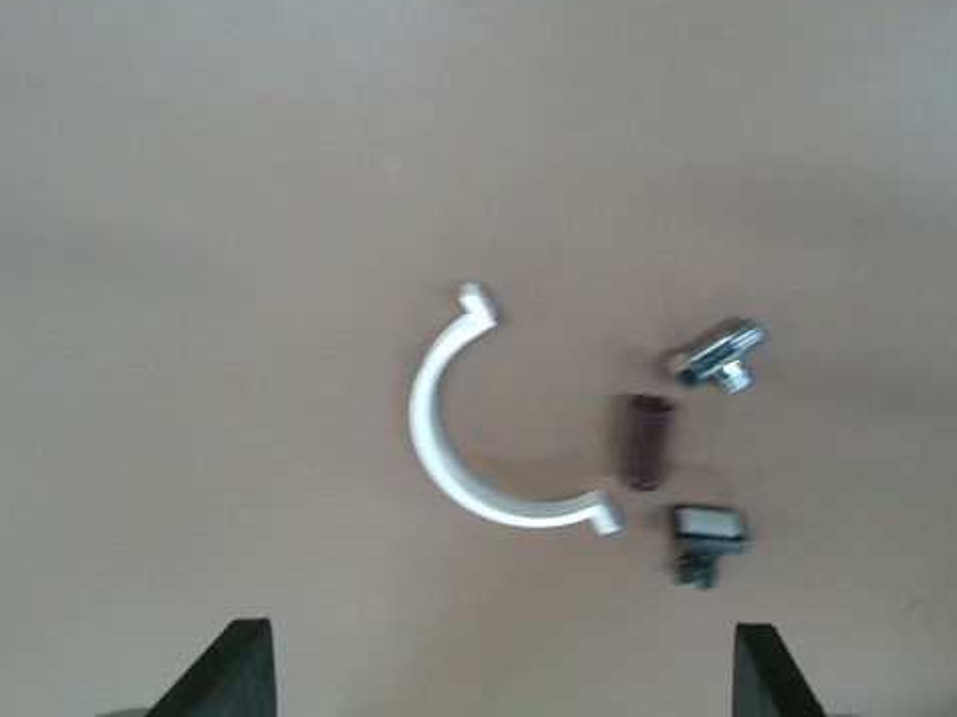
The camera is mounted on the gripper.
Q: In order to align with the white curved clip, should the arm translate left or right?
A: left
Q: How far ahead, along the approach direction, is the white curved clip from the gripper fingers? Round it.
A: roughly 38 cm
